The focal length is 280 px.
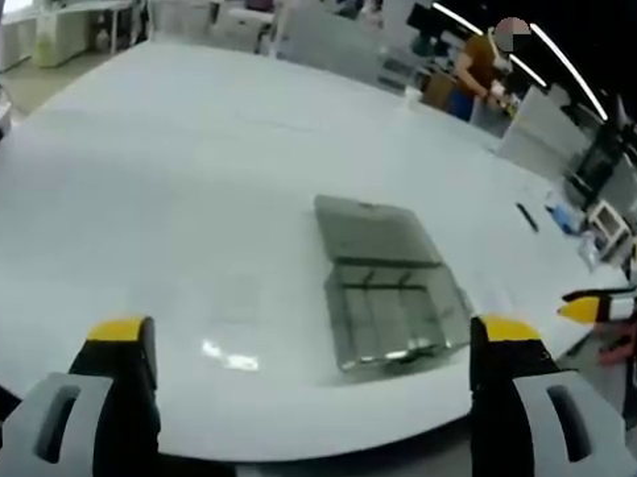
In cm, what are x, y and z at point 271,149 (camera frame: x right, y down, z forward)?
(-8.6, -15.9, 48.3)

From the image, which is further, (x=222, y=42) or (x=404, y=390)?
(x=222, y=42)

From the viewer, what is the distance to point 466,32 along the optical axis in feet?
12.234

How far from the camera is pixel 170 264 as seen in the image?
0.905 ft

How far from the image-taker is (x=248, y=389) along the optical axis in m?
0.222

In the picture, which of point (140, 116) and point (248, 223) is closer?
point (248, 223)

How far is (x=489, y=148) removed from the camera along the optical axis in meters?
1.083

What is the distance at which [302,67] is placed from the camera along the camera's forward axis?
0.968 metres

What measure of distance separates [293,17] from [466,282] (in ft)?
4.216

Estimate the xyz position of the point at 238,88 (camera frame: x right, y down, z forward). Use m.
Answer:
(-0.211, -0.386, 0.637)

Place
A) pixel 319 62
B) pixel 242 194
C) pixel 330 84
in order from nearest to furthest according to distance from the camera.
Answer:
pixel 242 194 → pixel 330 84 → pixel 319 62

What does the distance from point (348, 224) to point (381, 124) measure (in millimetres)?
507

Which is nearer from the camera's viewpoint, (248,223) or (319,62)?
(248,223)

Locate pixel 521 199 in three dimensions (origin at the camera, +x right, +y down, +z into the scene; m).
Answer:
(0.699, -0.107, 0.774)

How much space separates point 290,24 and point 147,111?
96.0 cm

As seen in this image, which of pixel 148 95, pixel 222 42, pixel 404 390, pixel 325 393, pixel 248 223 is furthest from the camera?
pixel 222 42

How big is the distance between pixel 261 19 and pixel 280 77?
1888mm

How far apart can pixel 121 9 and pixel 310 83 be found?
361.4 cm

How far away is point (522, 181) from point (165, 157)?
124.2 centimetres

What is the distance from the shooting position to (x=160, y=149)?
0.389 meters

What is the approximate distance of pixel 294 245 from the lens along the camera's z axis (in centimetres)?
35.4

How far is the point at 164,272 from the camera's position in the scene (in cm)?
26.7

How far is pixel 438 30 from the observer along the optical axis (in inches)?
114.81
